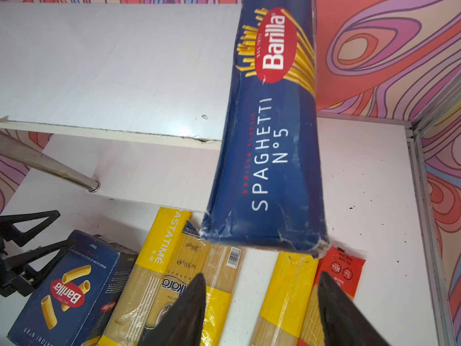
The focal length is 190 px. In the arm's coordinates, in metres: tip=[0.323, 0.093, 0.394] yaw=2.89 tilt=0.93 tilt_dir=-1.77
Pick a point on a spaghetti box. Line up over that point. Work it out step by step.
Spaghetti box: at (268, 143)
Going straight down, the gripper lands at: (268, 276)
Error right in the picture ≈ 0.008 m
Error up in the picture ≈ 0.066 m
Picture right, in the arm's axes = (cos(yaw), sin(yaw)) = (cos(2.89), sin(2.89)) = (-0.969, 0.249)
Picture up, in the arm's axes = (-sin(yaw), cos(yaw)) = (-0.249, -0.969)
Move = error right × picture right + error up × picture up = 0.008 × (-0.969, 0.249) + 0.066 × (-0.249, -0.969) = (-0.024, -0.062) m
Goal = tip + move = (0.323, 0.093) + (-0.024, -0.062) = (0.299, 0.031) m
Distance to move = √((-0.024)² + (-0.062)²) = 0.066 m
Lined up before moving (within 0.02 m)? 0.066 ≥ 0.02, so no
